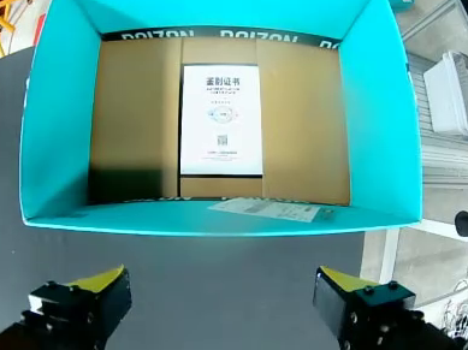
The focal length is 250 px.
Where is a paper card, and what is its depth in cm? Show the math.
Position in the image: (220, 131)
Opposite edges: (182, 119), (260, 119)
Apparent span = 260 - 182 = 78 px
Actual span ≈ 11.0 cm
Distance = focal length · actual span / apparent span = 250 · 11.0 / 78 = 35.3 cm
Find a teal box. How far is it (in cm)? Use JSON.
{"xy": [100, 6], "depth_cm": 24.7}
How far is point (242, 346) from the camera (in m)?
0.356
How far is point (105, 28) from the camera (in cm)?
29.8
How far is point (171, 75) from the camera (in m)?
0.342
